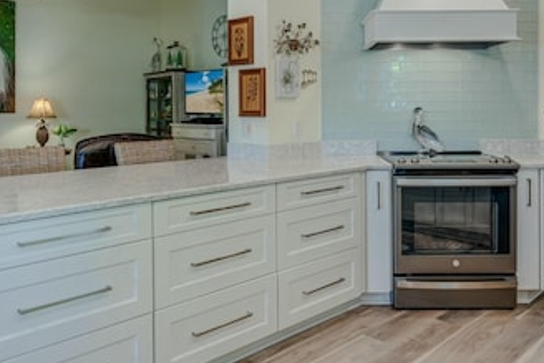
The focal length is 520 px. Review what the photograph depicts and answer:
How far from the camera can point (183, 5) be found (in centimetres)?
662

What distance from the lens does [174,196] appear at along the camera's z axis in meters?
2.32

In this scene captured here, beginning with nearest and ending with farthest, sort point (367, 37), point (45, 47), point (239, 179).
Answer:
1. point (239, 179)
2. point (367, 37)
3. point (45, 47)

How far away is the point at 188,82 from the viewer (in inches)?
243

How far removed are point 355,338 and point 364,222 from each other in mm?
691

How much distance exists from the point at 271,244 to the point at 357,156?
3.99ft

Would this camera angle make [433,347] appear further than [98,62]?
No

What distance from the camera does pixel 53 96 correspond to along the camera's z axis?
595 cm

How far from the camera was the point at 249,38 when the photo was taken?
3.36 metres

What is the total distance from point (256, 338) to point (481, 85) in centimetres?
247

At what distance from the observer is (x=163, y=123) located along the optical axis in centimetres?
654

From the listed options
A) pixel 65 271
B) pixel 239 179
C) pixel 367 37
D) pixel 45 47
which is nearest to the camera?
pixel 65 271

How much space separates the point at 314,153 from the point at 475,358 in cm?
162

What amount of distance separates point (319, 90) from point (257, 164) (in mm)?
832

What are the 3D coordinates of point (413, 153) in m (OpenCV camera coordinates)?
(1.03, -0.21, 3.76)

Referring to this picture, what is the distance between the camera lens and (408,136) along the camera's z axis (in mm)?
3838

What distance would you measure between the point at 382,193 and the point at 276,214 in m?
0.86

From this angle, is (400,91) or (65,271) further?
(400,91)

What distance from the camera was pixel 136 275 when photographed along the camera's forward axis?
2251mm

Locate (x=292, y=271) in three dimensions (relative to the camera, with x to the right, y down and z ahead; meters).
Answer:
(0.12, 0.47, 2.91)

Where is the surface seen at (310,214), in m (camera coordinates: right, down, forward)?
(0.22, 0.18, 2.98)

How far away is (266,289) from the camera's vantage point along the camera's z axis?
2789mm

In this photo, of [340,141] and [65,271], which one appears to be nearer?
[65,271]
